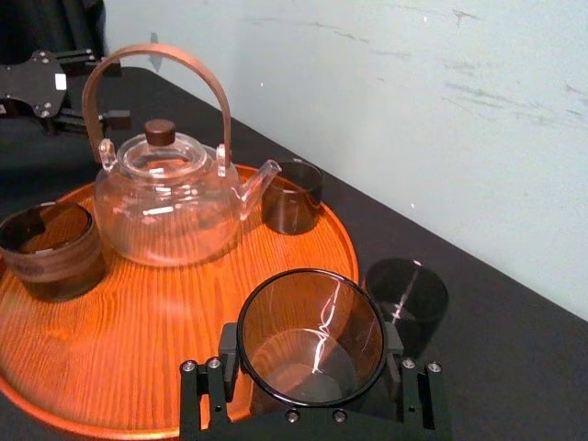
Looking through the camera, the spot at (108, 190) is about 32.0 centimetres away.
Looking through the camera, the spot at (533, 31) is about 30.0 centimetres away.
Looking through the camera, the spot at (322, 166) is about 54.7 centimetres away.
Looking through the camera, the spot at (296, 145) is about 57.1 centimetres away.
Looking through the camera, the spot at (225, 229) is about 35.2 centimetres away.
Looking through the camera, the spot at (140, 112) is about 64.1 centimetres away.
